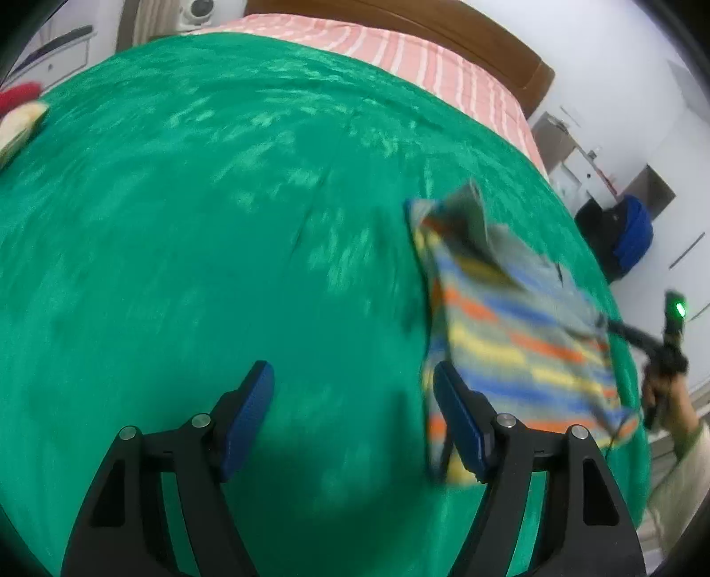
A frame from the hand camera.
The depth of the garment @ <510, 328> is 0.19 meters.
The spot at <387, 394> sits deeper in the scene than the spot at <183, 375>, by 0.04 meters.
The distance separating the spot at <387, 394> and the garment @ <510, 328> is roughly 0.12 meters.
The depth of the spot at <305, 395> is 0.13 meters.
From the camera's viewpoint, the farther of the spot at <425, 112> and the spot at <269, 298> is the spot at <425, 112>.
